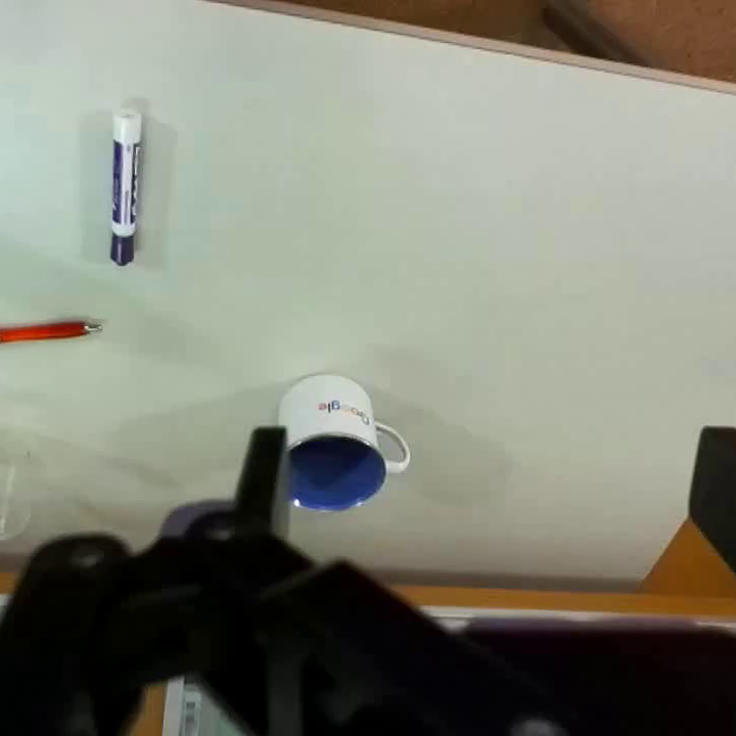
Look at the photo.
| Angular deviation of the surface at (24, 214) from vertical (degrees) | 90 deg |
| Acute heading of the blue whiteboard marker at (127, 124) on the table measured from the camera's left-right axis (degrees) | 76 deg |
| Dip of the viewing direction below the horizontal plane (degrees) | 50 deg |
